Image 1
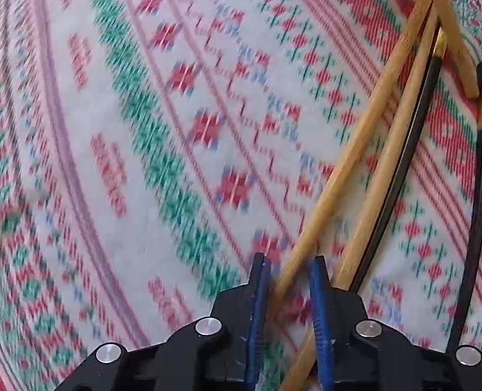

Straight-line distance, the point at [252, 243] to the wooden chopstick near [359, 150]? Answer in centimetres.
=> 6.6
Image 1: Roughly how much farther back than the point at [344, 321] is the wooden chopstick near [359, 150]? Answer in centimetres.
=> 6.4
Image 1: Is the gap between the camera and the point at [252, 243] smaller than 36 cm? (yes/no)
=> Yes
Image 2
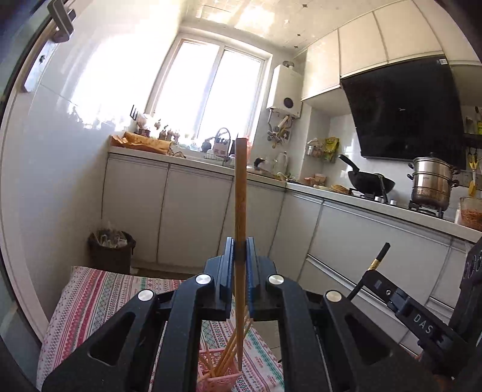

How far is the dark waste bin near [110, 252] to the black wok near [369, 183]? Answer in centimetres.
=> 139.5
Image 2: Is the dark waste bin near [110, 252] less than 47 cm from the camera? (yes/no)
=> No
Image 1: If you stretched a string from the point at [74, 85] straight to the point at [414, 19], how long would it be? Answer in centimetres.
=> 20.7
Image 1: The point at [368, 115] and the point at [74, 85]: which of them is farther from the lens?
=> point at [74, 85]
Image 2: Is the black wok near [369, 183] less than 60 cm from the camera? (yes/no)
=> No
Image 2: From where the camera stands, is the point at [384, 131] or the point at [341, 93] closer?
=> point at [384, 131]
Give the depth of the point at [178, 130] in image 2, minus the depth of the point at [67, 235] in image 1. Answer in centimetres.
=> 137.8
